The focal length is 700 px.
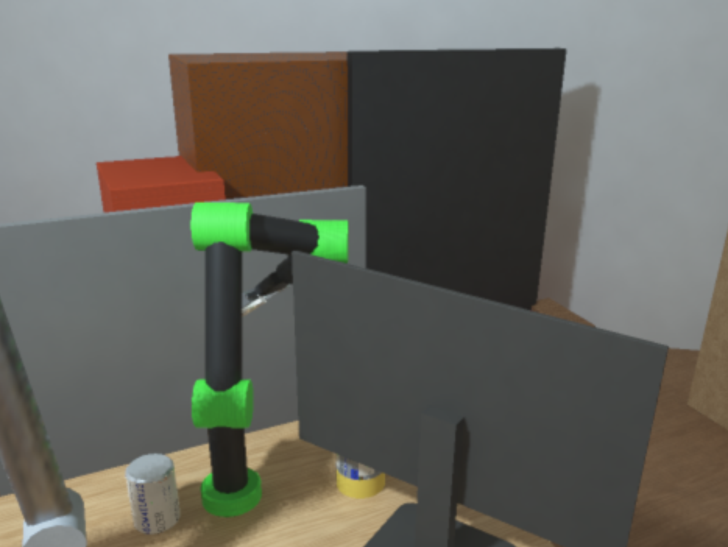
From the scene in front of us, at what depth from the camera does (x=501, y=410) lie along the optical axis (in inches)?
36.56

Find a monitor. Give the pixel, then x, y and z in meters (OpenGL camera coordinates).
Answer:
(473, 423), at (0.153, -0.209, -0.962)

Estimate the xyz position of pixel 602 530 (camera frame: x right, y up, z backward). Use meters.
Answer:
(0.316, -0.340, -0.898)

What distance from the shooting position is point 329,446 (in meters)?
1.142

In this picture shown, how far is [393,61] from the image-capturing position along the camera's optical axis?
228.9 centimetres

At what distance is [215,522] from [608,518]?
0.640m

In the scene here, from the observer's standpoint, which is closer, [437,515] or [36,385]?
[437,515]

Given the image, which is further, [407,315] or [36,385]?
[36,385]

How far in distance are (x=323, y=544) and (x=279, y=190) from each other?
4.658 feet

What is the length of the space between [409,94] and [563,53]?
2.126 ft

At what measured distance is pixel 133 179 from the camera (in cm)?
210.7

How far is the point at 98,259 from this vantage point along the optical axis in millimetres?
1407

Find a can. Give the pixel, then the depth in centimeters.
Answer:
(153, 493), 111.4 centimeters

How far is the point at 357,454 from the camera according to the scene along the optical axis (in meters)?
1.111

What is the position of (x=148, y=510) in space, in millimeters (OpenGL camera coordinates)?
(-341, -377, -1124)

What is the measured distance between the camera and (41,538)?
86.2cm

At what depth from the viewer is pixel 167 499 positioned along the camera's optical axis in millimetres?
1133

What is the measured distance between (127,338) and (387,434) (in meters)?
0.687
